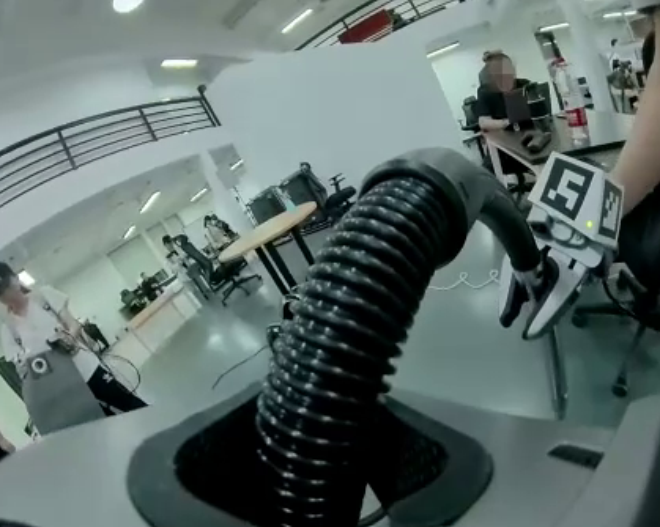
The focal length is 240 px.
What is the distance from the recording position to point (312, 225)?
4.273 m

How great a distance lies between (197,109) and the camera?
13.837 feet

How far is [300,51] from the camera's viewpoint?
3.237 metres

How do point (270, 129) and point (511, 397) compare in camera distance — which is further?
point (270, 129)

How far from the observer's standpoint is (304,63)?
10.962 feet

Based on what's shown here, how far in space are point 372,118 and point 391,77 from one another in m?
0.718

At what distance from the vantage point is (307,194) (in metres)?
3.887

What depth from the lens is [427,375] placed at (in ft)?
3.466

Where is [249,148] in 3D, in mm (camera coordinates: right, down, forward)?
(-1627, -2406, 4494)

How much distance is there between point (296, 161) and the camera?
14.088 feet

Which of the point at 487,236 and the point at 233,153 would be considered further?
the point at 233,153

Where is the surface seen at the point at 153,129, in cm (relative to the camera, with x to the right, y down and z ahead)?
(-318.4, -251.8, 337.1)

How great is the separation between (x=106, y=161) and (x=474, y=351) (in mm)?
4827

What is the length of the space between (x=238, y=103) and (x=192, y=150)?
1.331m

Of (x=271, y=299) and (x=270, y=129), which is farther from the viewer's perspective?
(x=270, y=129)

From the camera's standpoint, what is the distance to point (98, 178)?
8.158ft

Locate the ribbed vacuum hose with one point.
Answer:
(337, 329)

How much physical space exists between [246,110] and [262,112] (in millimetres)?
387
